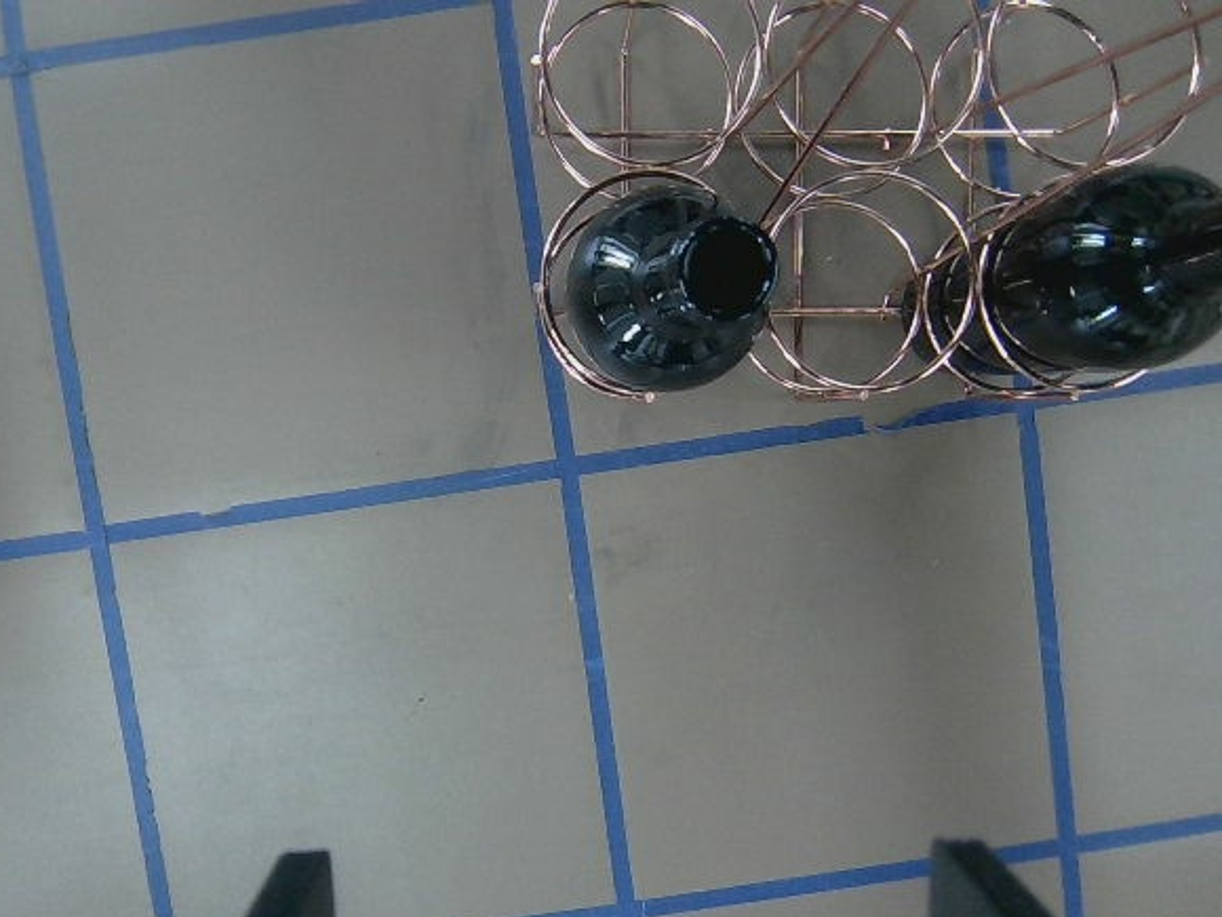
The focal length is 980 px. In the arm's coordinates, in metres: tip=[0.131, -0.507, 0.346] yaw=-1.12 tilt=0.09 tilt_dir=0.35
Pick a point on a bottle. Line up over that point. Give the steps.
Bottle: pixel (654, 304)
Spot straight below the gripper: (571, 604)
Error right in the image ≈ 0.024 m
Error up in the image ≈ 0.119 m
Image right, in the arm's axes = (cos(yaw), sin(yaw)) = (cos(-1.12), sin(-1.12)) = (0.436, -0.900)
Image up, in the arm's axes = (-sin(yaw), cos(yaw)) = (0.900, 0.436)
Move = error right × image right + error up × image up = 0.024 × (0.436, -0.900) + 0.119 × (0.900, 0.436) = (0.118, 0.030) m
New position = tip + move = (0.131, -0.507) + (0.118, 0.030) = (0.249, -0.477) m
Length of the move = √(0.118² + 0.030²) = 0.122 m
Lined up to begin with (within 0.02 m)? 0.122 ≥ 0.02, so no
